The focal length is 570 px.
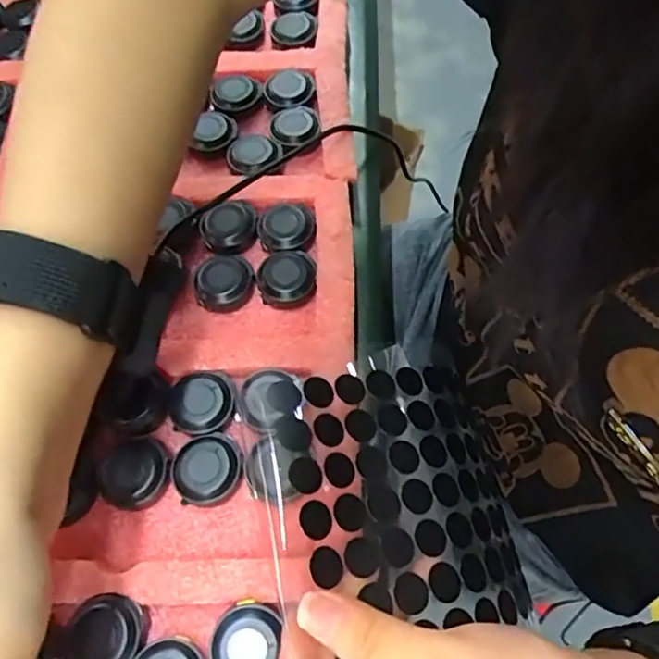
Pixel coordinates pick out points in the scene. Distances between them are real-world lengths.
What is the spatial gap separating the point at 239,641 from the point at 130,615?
1.79 inches

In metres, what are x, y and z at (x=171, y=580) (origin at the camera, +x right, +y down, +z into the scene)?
(-0.062, 0.099, 0.227)

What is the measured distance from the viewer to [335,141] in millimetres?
321

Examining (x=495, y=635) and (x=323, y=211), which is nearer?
(x=495, y=635)

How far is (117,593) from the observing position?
0.743 feet

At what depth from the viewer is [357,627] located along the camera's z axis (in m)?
0.182

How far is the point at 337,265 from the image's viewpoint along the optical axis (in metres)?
0.287

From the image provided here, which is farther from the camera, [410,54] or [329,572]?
[410,54]

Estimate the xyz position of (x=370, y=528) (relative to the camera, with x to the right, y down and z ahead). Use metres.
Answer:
(0.015, 0.074, 0.213)

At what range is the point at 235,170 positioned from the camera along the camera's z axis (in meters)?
0.315

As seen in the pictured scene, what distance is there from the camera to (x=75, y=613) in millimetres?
224

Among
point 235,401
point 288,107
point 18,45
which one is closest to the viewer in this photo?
point 235,401

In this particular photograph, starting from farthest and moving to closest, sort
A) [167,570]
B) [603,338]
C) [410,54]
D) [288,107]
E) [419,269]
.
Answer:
[410,54]
[419,269]
[288,107]
[167,570]
[603,338]

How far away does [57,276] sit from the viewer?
0.565 ft

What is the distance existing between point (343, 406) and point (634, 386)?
0.345 ft

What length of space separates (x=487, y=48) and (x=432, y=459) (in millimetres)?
1373

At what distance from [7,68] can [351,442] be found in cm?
32.6

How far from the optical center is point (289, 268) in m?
0.285

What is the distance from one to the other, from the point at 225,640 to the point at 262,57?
31.9 cm

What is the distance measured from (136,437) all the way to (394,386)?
118mm

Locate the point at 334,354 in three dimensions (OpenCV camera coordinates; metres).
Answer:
(0.002, 0.012, 0.267)

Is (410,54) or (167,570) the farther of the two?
(410,54)

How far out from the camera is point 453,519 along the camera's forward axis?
0.746ft
